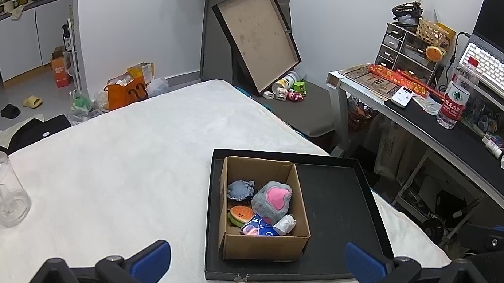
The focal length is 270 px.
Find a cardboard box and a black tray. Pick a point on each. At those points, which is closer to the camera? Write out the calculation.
Cardboard box: at (235, 246), depth: about 46.9 cm
Black tray: at (340, 205), depth: about 67.1 cm
Depths: 46.9 < 67.1
Closer: cardboard box
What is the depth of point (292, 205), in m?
0.578
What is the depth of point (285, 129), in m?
0.867
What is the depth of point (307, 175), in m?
0.731
